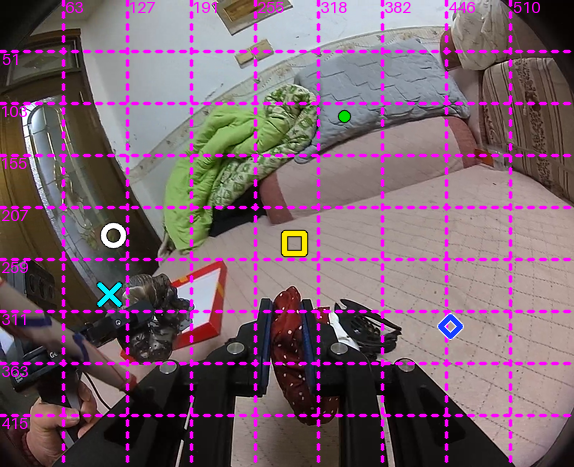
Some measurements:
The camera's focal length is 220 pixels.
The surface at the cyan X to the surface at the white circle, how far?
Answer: About 336 mm
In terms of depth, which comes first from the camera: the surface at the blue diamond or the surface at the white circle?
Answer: The surface at the blue diamond
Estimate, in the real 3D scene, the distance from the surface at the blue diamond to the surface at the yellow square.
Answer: About 417 mm
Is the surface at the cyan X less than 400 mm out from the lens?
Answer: No
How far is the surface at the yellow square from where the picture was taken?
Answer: About 561 mm
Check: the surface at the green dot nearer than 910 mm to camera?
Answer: Yes
